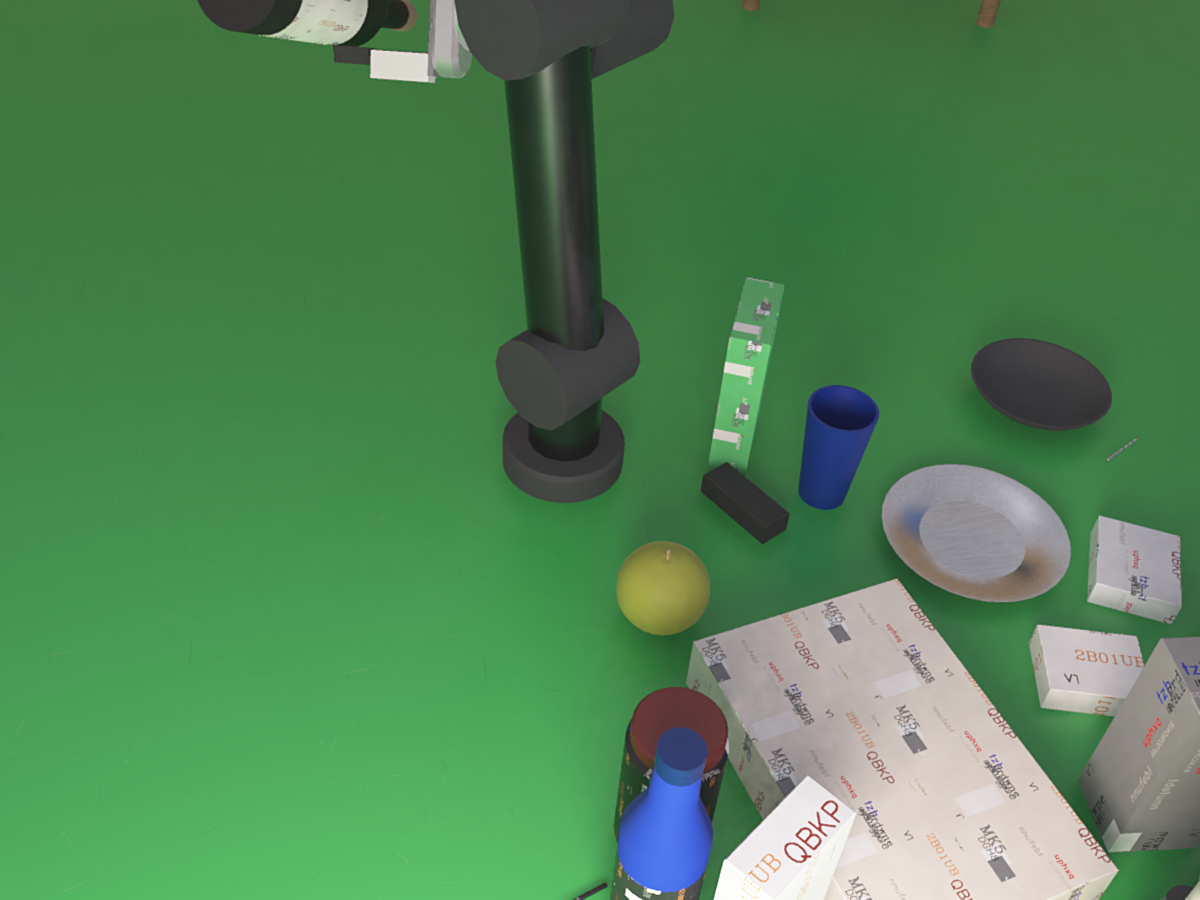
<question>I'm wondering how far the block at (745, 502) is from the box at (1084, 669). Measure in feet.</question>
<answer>1.1</answer>
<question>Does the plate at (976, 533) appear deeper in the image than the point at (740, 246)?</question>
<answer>no</answer>
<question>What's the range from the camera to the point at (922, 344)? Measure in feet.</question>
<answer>4.7</answer>
